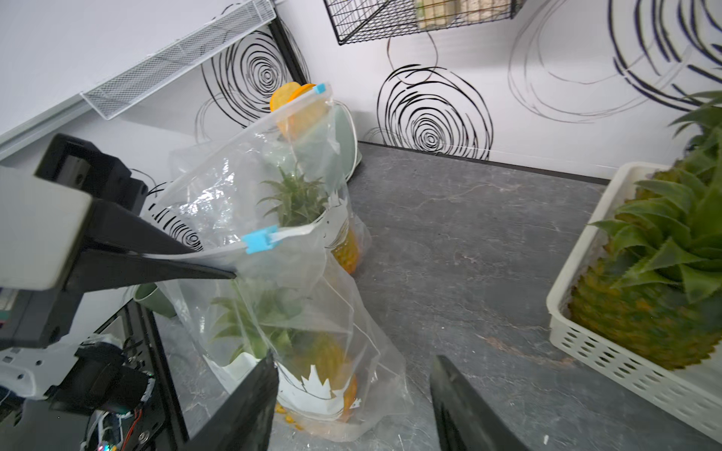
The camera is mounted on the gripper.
How far to go forward till I'm level with the pineapple located at x=648, y=295 in inches? Answer in JSON.
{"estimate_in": 3.9}
How far to the side of the end effector does the pineapple located at x=648, y=295 lie in inches? Answer in JSON. Use signs: + is left.
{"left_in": -9.4}
